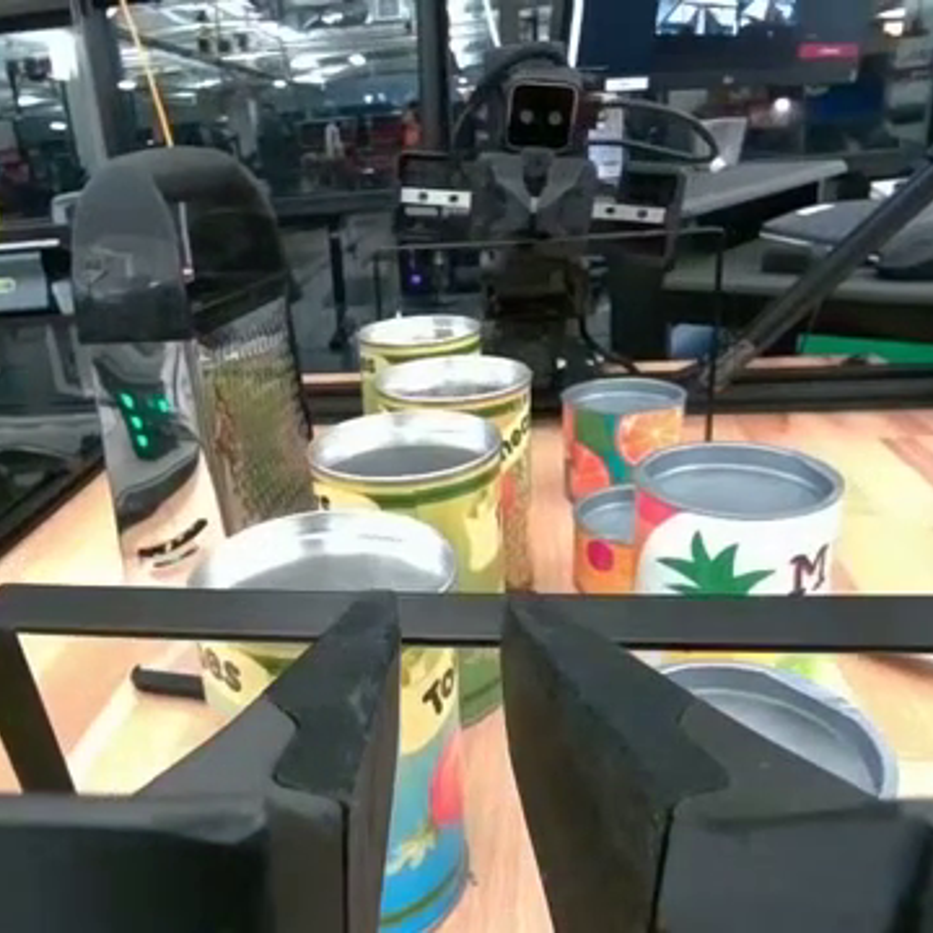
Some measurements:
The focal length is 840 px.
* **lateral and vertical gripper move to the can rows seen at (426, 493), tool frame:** right 0.8 cm, down 4.2 cm
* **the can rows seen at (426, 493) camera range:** 26.9 cm
